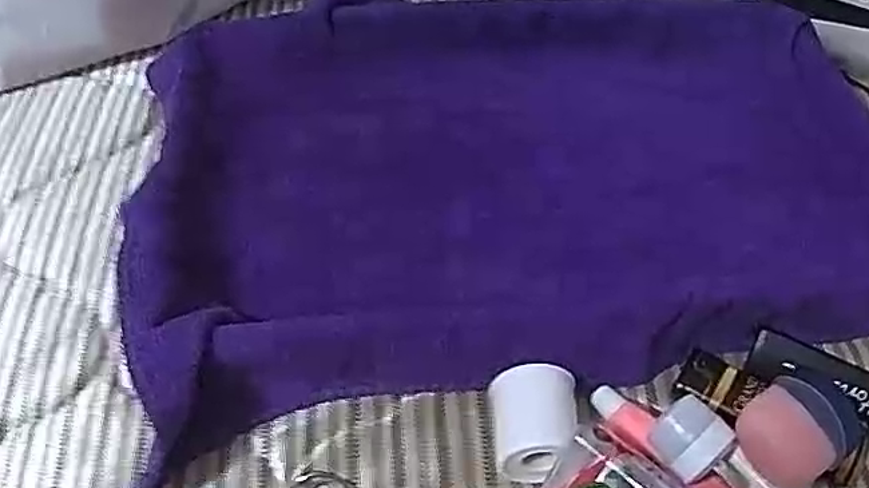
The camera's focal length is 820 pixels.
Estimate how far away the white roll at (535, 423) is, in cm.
27.3
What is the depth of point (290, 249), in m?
0.342
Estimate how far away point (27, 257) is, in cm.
35.1
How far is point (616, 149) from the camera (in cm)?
38.3
